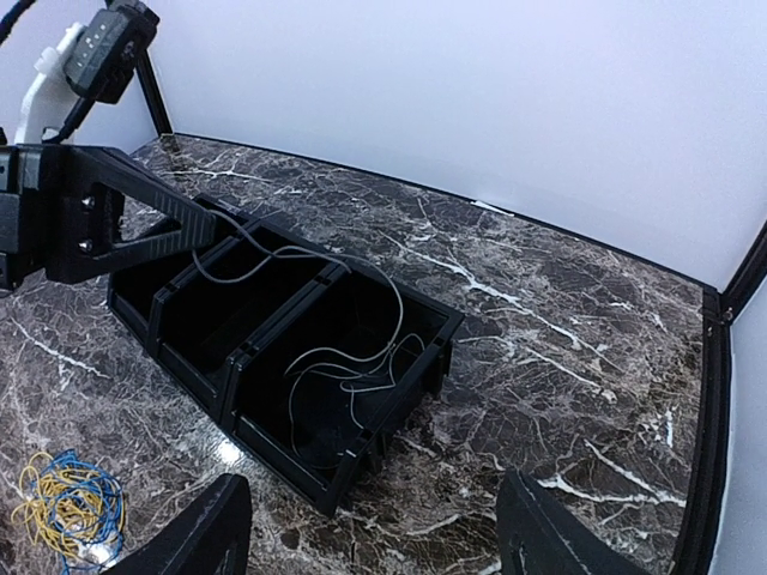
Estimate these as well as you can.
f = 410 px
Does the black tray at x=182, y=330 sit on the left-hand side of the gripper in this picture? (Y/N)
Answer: Y
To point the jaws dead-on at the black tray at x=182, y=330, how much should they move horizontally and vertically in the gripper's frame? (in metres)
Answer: 0.191 metres left; 0.114 metres down
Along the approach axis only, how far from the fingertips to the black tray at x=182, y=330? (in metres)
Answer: 0.262 metres
